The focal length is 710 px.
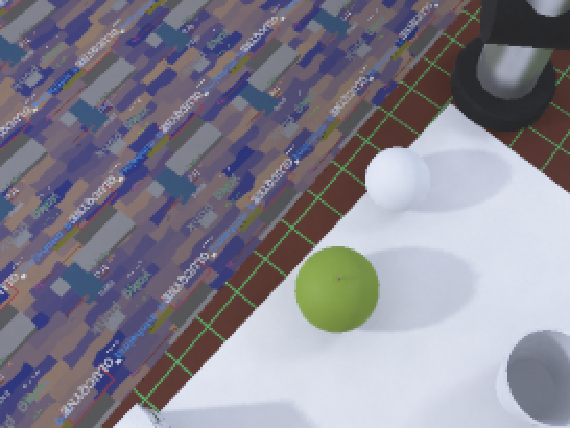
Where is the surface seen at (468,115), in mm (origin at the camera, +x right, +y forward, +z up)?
(205, 770, 109)

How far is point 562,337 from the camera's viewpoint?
24.42 inches

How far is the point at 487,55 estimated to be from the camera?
0.710m

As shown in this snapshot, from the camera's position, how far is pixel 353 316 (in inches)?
25.74

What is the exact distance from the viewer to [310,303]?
0.657 meters

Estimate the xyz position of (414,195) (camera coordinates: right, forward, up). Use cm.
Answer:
(12.9, 69.7, 1.9)

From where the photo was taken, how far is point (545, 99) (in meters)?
0.744

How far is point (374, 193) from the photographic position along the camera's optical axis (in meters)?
0.707

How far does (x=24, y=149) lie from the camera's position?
1.732 metres

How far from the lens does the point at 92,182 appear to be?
66.75 inches

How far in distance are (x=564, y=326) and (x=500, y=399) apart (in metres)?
0.101

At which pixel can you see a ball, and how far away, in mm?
(397, 180), 690 mm
